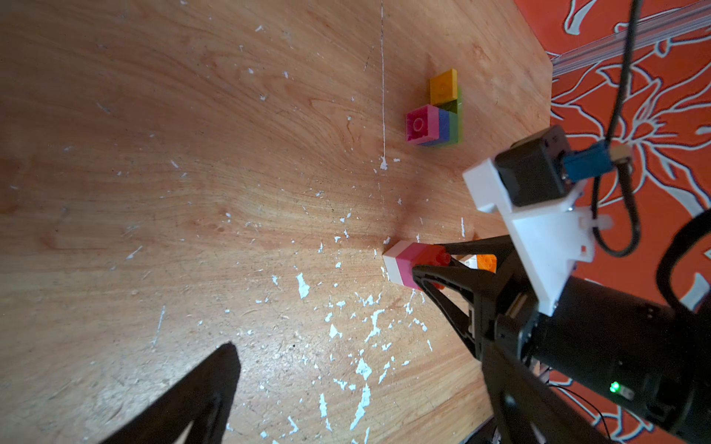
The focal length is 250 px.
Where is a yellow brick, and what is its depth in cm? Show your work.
Pixel: (443, 85)
Edges: (430, 87), (457, 87)
Size in pixels = 457 - 430 = 27 px
True size: about 3.3 cm
Distance from the camera = focal length * true size / size in pixels = 250 * 3.3 / 27 = 30.6 cm
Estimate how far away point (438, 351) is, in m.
0.327
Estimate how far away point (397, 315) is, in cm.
27.8
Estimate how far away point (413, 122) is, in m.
0.281
